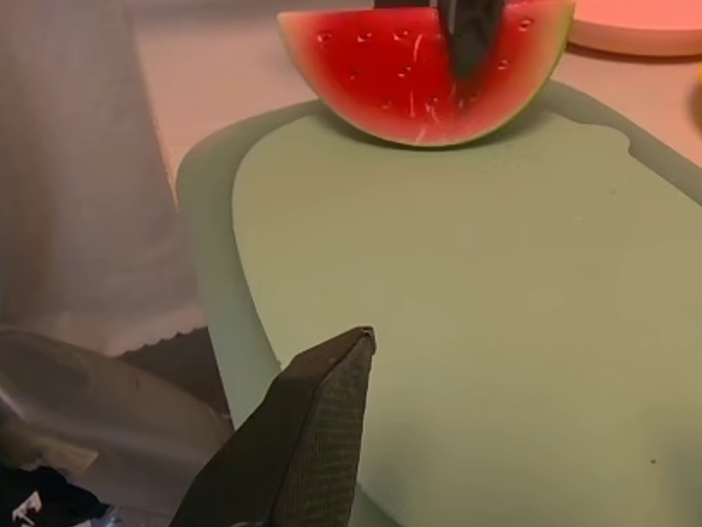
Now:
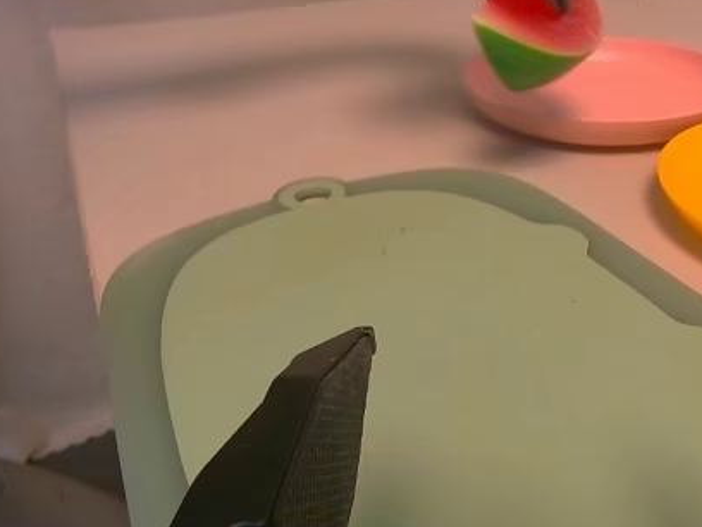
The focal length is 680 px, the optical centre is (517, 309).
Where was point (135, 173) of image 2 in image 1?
[198, 72]
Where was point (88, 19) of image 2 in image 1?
out of view
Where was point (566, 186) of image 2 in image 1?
[611, 93]
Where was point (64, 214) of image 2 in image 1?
[117, 125]
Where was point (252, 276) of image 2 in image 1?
[315, 166]
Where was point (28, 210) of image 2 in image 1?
[83, 120]
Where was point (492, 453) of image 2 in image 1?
[539, 321]
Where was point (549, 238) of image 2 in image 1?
[593, 139]
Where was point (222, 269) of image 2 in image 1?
[287, 159]
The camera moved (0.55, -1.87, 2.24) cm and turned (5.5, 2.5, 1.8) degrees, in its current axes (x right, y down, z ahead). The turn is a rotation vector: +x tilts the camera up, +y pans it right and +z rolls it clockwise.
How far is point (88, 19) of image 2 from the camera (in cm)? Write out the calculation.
Match in image 1: out of view, so can't triangulate
Estimated depth ≈ 74.5 cm
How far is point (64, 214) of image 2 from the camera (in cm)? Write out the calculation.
Match in image 1: (117, 125)
Lens distortion: small
Without the rotation = (117, 125) rotated by (-5.5, -2.5, -1.8) degrees = (80, 203)
Parallax in x = 80 - 64 = 16 px
Pixels from centre = 80 - 517 = -437 px
Depth = (focal length × move right - pixels from centre × move ahead) / parallax = (680 × 0.55 - (-437) × 2.24) / 16 = (374 - (-978.88)) / 16 = 1352.88 / 16 = 84.6 cm
